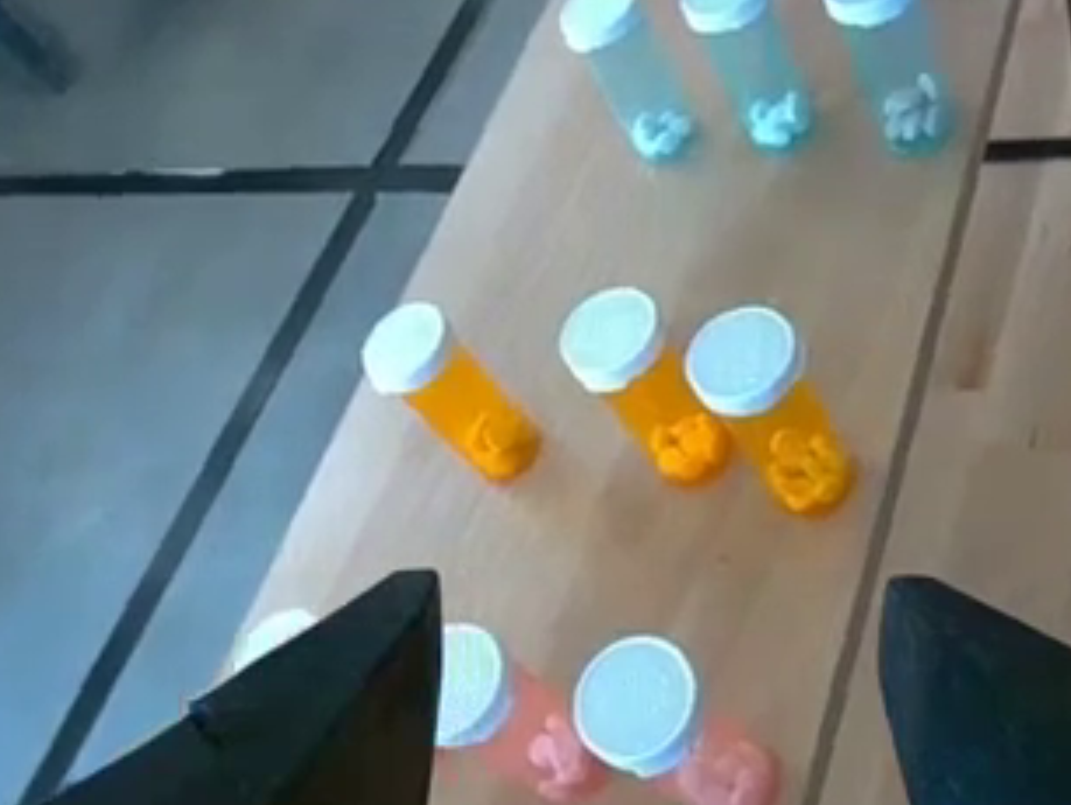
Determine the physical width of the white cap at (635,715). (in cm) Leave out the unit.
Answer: 2.5
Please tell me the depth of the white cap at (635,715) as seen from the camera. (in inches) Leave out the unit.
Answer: 8.9
